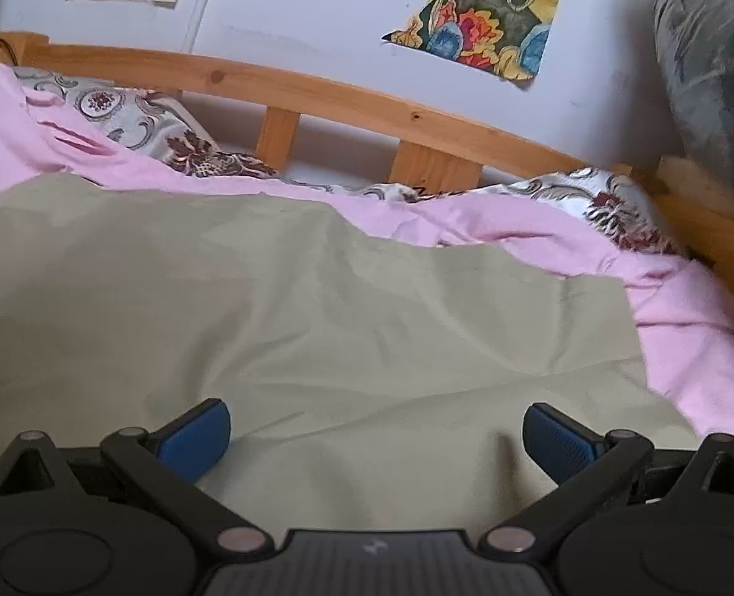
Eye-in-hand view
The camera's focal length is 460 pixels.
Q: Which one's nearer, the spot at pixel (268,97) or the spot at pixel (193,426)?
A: the spot at pixel (193,426)
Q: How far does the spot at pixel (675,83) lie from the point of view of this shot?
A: 414 millimeters
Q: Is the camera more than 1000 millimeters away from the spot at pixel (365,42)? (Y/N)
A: N
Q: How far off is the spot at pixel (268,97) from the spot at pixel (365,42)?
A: 168 millimeters
